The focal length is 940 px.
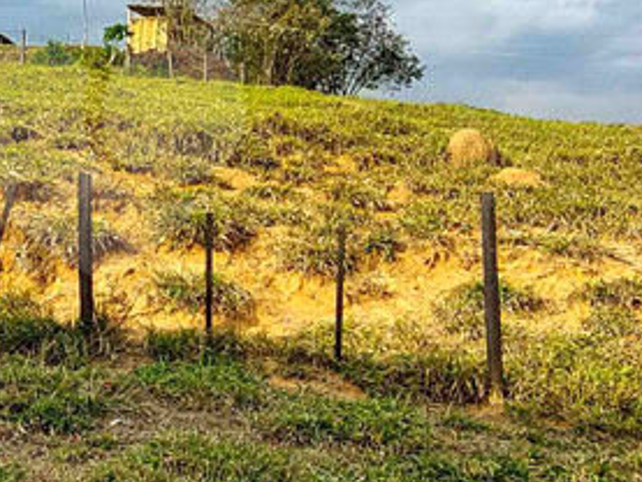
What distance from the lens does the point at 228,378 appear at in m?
5.76

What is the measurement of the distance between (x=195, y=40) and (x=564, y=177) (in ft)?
56.0

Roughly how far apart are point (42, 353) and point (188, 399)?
1.18 metres

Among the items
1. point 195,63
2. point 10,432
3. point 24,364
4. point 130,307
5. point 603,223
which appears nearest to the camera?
point 10,432

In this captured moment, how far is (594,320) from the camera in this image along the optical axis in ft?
24.5

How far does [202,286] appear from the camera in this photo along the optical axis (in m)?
7.41

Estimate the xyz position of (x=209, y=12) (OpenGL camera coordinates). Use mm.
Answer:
(-3326, 6570, -26683)

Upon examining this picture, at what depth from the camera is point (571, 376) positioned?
250 inches

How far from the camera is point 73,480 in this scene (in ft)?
12.6

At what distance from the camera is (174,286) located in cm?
726

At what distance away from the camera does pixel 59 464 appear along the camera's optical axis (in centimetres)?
405

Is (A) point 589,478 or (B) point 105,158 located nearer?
(A) point 589,478

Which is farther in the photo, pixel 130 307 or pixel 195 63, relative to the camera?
pixel 195 63

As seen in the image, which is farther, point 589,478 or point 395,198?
point 395,198

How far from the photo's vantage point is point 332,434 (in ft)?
16.2

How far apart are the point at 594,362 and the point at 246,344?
7.21ft

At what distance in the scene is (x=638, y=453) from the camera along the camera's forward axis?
5.21 metres

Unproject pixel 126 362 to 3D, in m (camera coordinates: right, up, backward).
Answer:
(-1.30, -0.79, -6.08)

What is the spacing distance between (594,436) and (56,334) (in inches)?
127

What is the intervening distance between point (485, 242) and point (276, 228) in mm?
2611

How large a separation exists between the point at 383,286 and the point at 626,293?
5.79 feet

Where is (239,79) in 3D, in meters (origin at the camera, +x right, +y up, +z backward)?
(-2.50, 4.64, -26.99)

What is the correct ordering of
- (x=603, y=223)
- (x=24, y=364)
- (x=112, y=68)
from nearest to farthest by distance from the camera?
(x=24, y=364)
(x=603, y=223)
(x=112, y=68)
